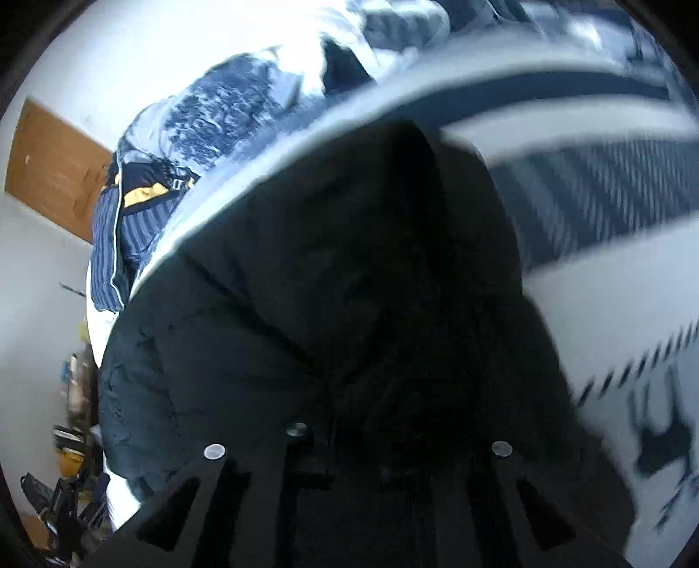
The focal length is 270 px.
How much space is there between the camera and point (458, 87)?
0.212m

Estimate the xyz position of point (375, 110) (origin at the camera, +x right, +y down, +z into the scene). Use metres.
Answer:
(0.026, -0.241, 0.264)

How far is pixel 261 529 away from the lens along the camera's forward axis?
0.040 metres

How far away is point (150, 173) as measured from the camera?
20.21 inches

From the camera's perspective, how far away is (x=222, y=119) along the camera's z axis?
401 mm

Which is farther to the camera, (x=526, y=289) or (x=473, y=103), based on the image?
(x=473, y=103)

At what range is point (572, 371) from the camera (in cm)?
10.1

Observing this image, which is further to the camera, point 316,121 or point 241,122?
point 241,122

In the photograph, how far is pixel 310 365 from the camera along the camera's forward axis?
5.70 inches

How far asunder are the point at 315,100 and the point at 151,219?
0.550 metres

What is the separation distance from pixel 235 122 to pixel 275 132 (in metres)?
0.123

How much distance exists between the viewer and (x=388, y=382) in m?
0.123

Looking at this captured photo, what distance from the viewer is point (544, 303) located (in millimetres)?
121

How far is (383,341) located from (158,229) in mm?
760

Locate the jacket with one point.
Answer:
[315,297]

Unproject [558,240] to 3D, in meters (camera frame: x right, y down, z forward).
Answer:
(0.125, -0.041, 0.125)

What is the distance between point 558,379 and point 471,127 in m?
0.215

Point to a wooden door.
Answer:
(52, 161)

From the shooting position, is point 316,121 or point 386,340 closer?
point 386,340
